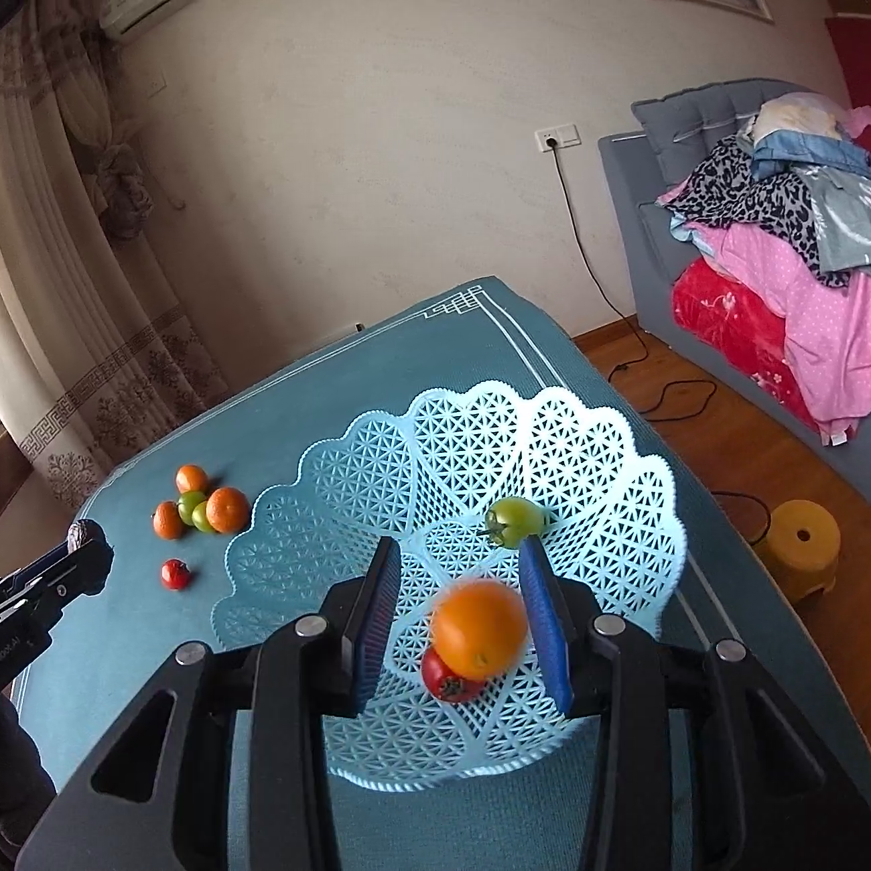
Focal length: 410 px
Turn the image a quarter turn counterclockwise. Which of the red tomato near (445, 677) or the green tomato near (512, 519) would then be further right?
the red tomato
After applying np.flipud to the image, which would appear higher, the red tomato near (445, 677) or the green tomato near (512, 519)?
the red tomato
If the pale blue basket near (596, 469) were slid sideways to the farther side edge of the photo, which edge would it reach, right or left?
left
